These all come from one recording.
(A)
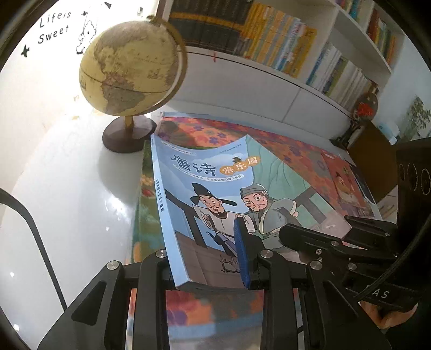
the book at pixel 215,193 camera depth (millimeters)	168
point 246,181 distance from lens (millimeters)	191
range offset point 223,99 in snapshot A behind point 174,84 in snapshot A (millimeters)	231
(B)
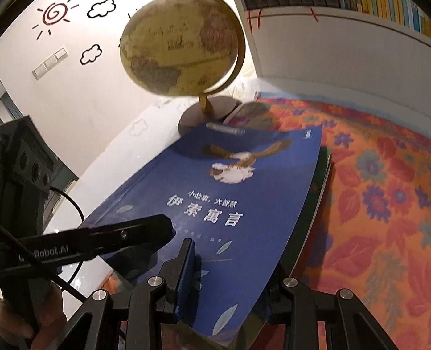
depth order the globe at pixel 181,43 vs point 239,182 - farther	globe at pixel 181,43
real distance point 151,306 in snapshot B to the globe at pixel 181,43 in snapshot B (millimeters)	246
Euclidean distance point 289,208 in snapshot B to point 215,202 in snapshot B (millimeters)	58
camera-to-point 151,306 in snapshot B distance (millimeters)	55
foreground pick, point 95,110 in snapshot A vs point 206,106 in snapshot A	point 95,110 in snapshot A
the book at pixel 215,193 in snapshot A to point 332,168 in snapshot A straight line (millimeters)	507
